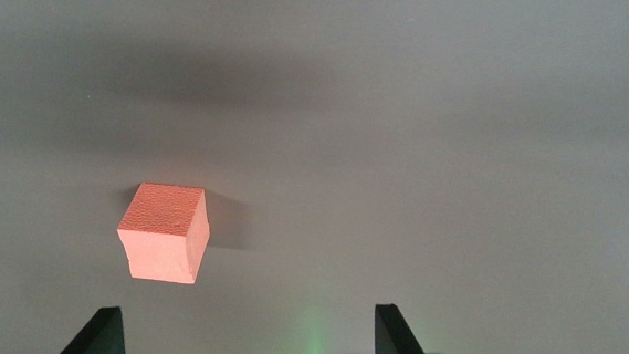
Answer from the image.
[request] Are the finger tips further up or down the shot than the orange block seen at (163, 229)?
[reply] The finger tips are further down in the shot.
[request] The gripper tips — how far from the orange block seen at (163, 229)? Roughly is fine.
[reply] 21 cm from the fingertips.
